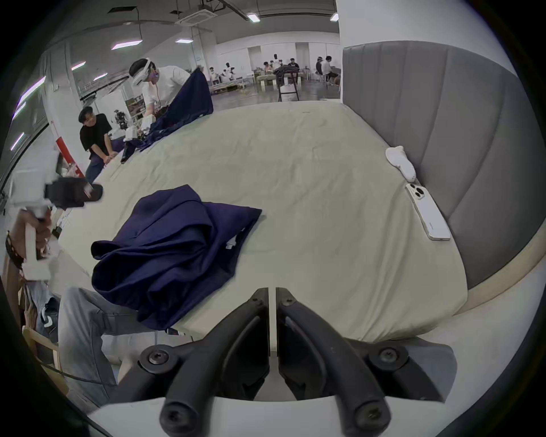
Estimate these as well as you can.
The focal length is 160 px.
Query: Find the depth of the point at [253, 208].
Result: 28.9 cm.
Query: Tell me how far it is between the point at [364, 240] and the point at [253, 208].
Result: 20.1 cm.
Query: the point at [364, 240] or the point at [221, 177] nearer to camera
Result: The point at [364, 240].
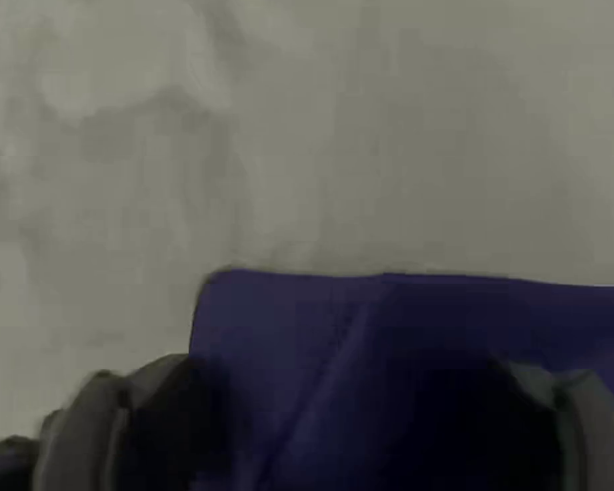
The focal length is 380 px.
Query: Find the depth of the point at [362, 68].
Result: 15.5 cm.
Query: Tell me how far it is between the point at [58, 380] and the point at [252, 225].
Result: 10.9 cm.
